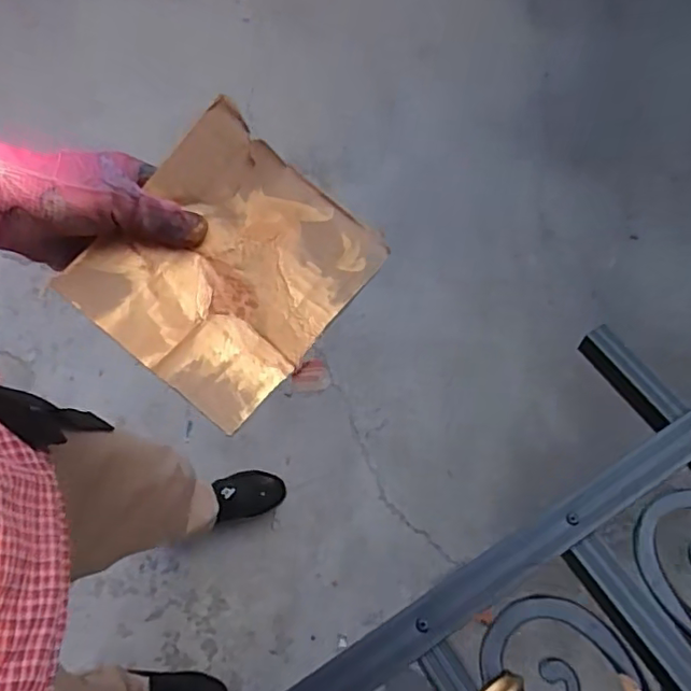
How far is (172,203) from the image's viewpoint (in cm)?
37.5

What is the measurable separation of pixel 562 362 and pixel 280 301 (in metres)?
1.09

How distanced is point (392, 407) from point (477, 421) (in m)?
0.18

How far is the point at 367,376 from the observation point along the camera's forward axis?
1312 millimetres

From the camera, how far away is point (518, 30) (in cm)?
176.8

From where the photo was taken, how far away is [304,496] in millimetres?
1184

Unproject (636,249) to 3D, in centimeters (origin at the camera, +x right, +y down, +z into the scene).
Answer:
(68.2, -22.6, 145.4)

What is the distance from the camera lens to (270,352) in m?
0.37

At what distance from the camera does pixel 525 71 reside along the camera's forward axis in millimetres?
1715

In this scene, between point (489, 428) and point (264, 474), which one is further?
point (489, 428)

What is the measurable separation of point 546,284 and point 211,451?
32.57 inches

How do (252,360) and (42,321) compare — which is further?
(42,321)

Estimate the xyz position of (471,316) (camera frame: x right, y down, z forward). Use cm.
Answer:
(28.2, -6.4, 138.2)

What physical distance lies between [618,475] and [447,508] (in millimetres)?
729

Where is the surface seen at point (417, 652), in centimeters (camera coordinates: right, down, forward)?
(4.8, 20.6, 41.6)

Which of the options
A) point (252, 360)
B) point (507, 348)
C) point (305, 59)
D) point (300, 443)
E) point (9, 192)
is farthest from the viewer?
point (305, 59)

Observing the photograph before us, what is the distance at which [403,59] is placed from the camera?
6.096ft

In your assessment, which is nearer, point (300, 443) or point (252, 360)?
point (252, 360)

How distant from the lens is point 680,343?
4.394ft

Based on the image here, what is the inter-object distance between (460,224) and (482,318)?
0.851 feet

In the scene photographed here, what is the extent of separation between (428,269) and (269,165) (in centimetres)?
107.4

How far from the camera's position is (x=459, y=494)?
1188 mm

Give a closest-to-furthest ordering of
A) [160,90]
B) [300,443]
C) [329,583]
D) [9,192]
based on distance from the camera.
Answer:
1. [9,192]
2. [329,583]
3. [300,443]
4. [160,90]
